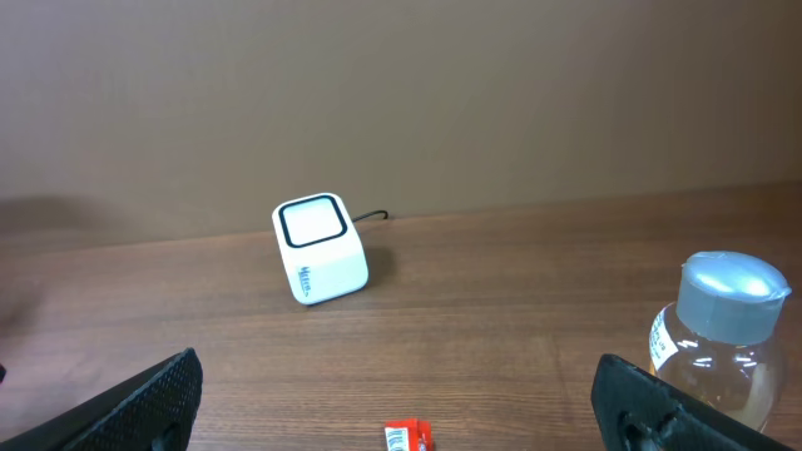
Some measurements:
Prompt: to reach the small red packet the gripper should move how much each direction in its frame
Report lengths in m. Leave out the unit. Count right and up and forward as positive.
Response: (0.007, -0.181, 0.127)

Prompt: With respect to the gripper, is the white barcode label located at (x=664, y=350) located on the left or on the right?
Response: right

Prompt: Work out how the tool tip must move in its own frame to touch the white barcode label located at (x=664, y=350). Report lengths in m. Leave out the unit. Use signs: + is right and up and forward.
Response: (0.136, -0.073, 0.090)

